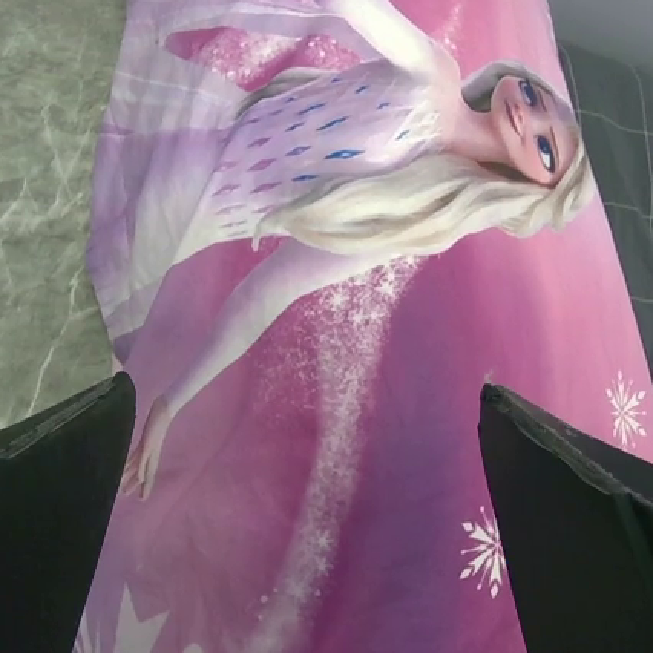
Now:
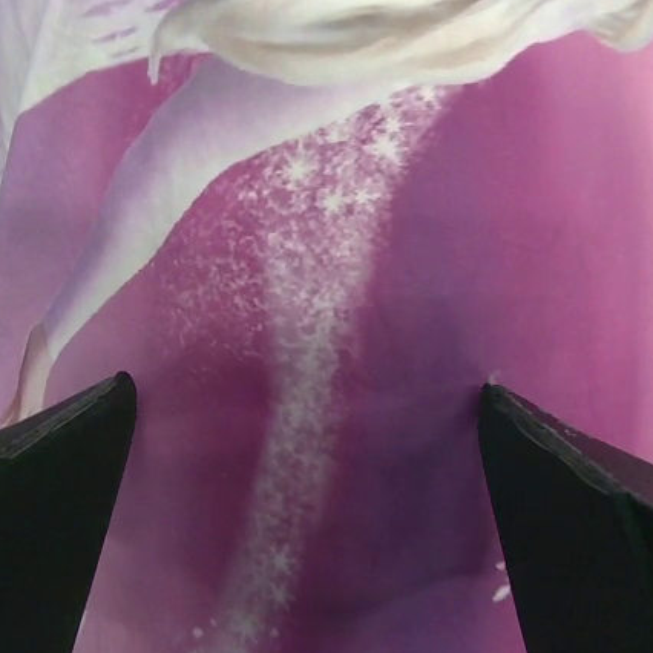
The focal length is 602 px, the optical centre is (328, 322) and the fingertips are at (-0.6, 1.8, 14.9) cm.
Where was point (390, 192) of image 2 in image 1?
[390, 313]
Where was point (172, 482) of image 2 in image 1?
[254, 487]
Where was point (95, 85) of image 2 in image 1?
[217, 250]
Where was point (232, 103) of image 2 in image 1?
[301, 263]
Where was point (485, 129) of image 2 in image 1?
[442, 280]
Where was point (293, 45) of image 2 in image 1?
[336, 233]
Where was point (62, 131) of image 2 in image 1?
[193, 276]
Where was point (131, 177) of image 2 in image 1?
[237, 303]
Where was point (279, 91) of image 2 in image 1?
[328, 257]
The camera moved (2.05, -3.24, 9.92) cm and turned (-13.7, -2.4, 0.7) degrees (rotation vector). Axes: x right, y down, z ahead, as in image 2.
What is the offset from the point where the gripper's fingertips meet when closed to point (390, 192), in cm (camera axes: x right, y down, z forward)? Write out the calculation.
Same point in image 1: (390, 313)
Lens distortion: small
Without the rotation = (390, 313) rotated by (13.7, 2.4, -0.7) degrees = (417, 164)
Disparity in y = 164 − 192 = -28 px
Pixels from centre = 164 − 322 = -158 px
Depth = (focal length × move down − pixels from centre × move ahead) ÷ disparity = (602 × (-3.24) − (-158) × 9.92) ÷ (-28) = (-1950.48 − (-1567.36)) ÷ (-28) = -383.12 ÷ (-28) = 13.7 cm
Right of the camera = (x − centre x) × depth ÷ focal length = (390 − 328) × 13.7 ÷ 602 = 1.4 cm
Down from the camera = (y − centre y) × depth ÷ focal length = (192 − 322) × 13.7 ÷ 602 = -3.0 cm
From the fingertips = (right, down, depth) − fingertips = (1.4, -3.0, 13.7) − (-0.6, 1.8, 14.9) = (2.0, -4.8, -1.2) cm
Would closing now pinch that exact spot? no
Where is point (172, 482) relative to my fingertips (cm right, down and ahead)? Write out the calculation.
Same point in image 1: (254, 487)
Lens distortion: small
Without the rotation = (254, 487) rotated by (13.7, 2.4, -0.7) degrees = (283, 339)
Disparity in y = 339 − 482 = -143 px
Pixels from centre = 339 − 322 = 17 px
Depth = (focal length × move down − pixels from centre × move ahead) ÷ disparity = (602 × (-3.24) − 17 × 9.92) ÷ (-143) = (-1950.48 − 168.64) ÷ (-143) = -2119.12 ÷ (-143) = 14.8 cm
Right of the camera = (x − centre x) × depth ÷ focal length = (172 − 328) × 14.8 ÷ 602 = -3.8 cm
Down from the camera = (y − centre y) × depth ÷ focal length = (482 − 322) × 14.8 ÷ 602 = 3.9 cm
From the fingertips = (right, down, depth) − fingertips = (-3.8, 3.9, 14.8) − (-0.6, 1.8, 14.9) = (-3.2, 2.1, -0.1) cm
Would closing now pinch that exact spot? maybe
